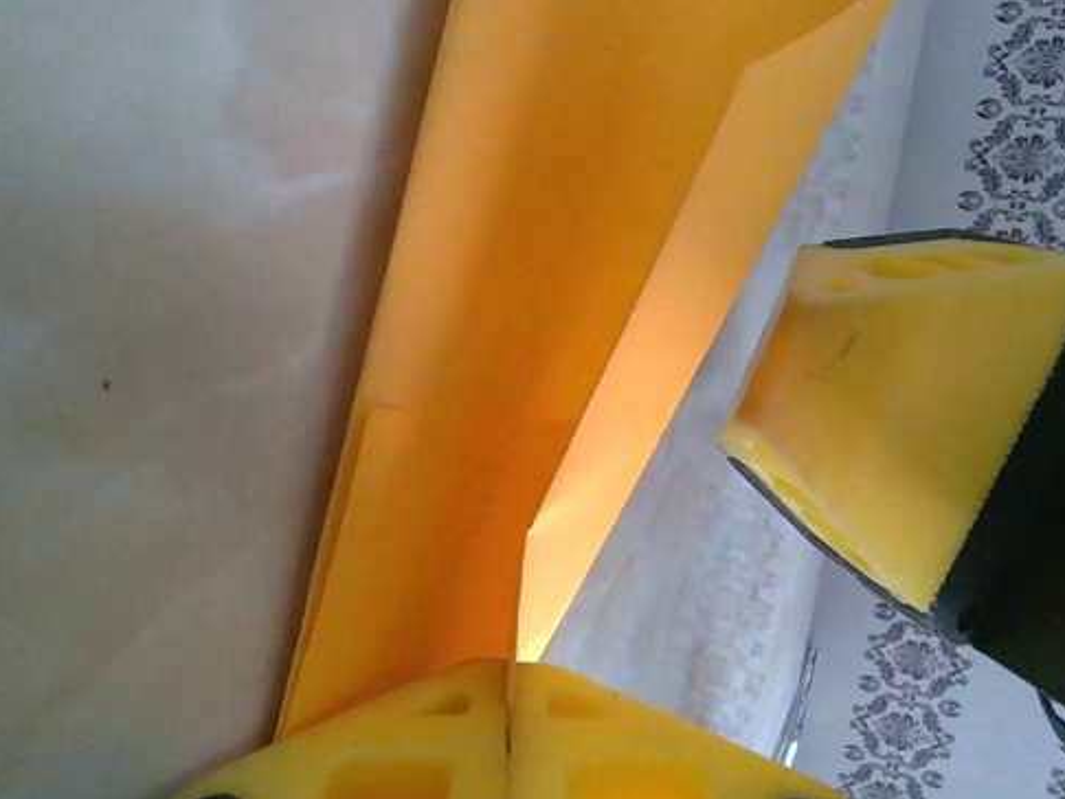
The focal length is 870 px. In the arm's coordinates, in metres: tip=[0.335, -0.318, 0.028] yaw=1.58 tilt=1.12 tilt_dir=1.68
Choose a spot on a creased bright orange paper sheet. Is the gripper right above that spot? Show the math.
Creased bright orange paper sheet: pixel (664, 20)
Spot straight below the gripper: (416, 674)
Gap right in the image ≈ 0.012 m
Gap up in the image ≈ 0.069 m
Image right, in the arm's axes = (cos(yaw), sin(yaw)) = (cos(1.58), sin(1.58)) = (-0.009, 1.000)
Image up, in the arm's axes = (-sin(yaw), cos(yaw)) = (-1.000, -0.009)
Move = gap right · image right + gap up · image up = 0.012 · (-0.009, 1.000) + 0.069 · (-1.000, -0.009) = (-0.069, 0.011) m
Goal = tip + move = (0.335, -0.318) + (-0.069, 0.011) = (0.266, -0.307) m
Distance to move = √((-0.069)² + 0.011²) = 0.070 m
Lined up (within 0.02 m)? 0.070 ≥ 0.02, so no
